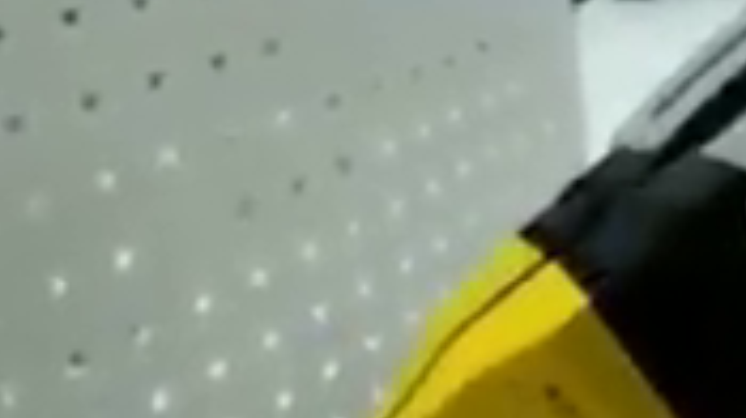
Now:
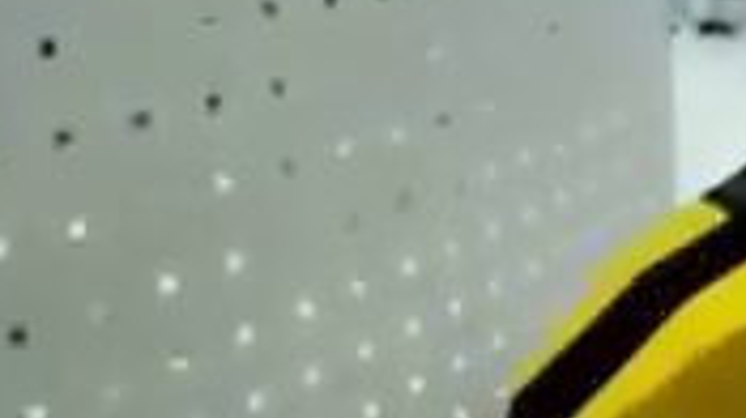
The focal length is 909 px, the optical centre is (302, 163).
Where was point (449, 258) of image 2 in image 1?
[351, 239]
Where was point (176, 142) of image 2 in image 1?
[54, 143]
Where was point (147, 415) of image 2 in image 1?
out of view
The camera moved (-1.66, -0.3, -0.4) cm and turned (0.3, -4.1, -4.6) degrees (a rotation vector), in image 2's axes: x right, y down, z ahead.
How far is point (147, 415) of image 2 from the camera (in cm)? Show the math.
Same point in image 1: out of view, so can't triangulate
Depth ~ 27.6 cm
